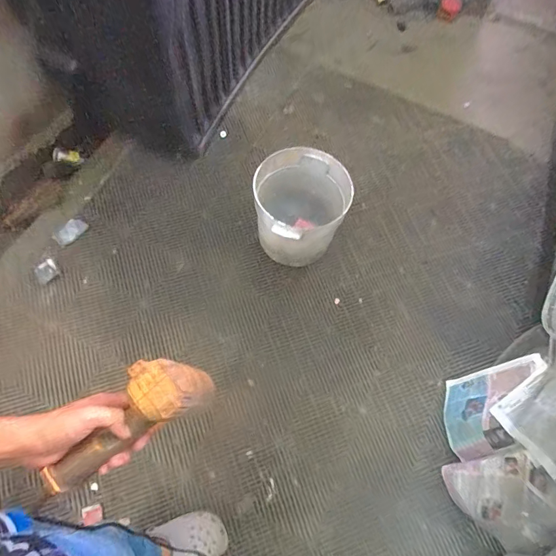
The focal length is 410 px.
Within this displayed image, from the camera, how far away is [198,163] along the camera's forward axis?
5.364 feet

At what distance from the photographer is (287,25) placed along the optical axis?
1876 mm

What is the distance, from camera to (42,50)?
51.01 inches

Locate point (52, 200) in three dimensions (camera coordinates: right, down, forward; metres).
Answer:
(-0.836, -0.288, 1.550)

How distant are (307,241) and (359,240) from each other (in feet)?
1.016

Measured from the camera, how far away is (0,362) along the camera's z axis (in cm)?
136.0

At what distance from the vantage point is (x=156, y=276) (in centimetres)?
145.7

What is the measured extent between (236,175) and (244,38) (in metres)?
0.472

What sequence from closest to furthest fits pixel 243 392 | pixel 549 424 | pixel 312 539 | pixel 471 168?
1. pixel 549 424
2. pixel 312 539
3. pixel 243 392
4. pixel 471 168

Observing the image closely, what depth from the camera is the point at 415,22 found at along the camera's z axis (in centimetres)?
201.1

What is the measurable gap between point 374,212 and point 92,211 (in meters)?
1.047

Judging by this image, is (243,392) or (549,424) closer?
(549,424)

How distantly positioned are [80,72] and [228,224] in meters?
0.680

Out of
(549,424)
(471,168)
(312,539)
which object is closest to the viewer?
(549,424)

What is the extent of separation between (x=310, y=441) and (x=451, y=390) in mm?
470

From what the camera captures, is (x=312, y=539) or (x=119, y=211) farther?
(x=119, y=211)

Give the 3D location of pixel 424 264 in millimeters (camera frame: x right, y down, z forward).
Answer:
(545, -48, 1511)

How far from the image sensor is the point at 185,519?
1091 millimetres

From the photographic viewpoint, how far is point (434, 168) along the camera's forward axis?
1.663 m

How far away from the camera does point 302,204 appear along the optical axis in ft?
4.642

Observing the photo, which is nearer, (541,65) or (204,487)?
(204,487)

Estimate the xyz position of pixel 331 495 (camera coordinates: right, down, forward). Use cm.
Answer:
(15.7, 63.4, 116.9)

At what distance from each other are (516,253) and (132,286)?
142.9cm
